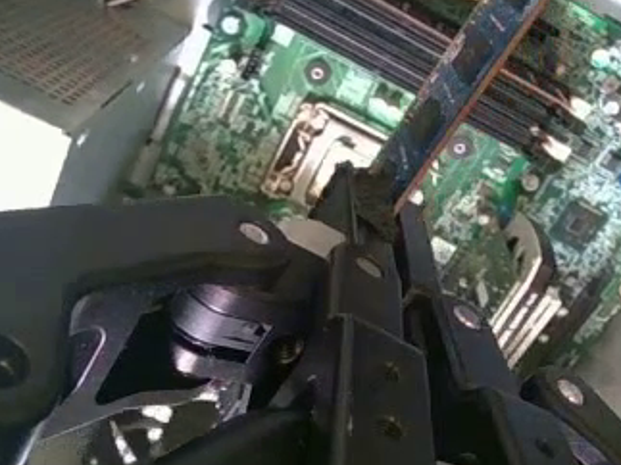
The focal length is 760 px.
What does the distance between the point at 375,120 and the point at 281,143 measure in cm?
4.6

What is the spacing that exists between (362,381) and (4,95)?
6.80 inches

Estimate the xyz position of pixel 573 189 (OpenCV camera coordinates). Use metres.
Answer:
(0.127, -0.021, 0.362)

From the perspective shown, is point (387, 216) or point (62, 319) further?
point (387, 216)

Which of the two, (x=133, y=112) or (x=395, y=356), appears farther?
(x=133, y=112)

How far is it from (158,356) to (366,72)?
0.257 meters

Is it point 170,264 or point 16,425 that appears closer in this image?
point 16,425

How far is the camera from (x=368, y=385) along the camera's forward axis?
0.086m

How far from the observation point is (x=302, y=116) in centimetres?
35.5

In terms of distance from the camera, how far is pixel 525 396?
0.114 meters

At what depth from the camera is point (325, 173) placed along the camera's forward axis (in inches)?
14.30

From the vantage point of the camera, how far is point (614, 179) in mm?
357

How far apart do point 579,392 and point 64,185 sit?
0.567ft

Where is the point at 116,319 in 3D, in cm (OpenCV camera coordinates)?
(-2.4, 1.1, 9.8)

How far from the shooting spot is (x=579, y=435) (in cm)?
10.5

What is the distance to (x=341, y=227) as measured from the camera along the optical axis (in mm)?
144

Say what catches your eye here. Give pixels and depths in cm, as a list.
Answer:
- motherboard (614,108): 33.4 cm

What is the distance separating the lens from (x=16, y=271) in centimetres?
8.1
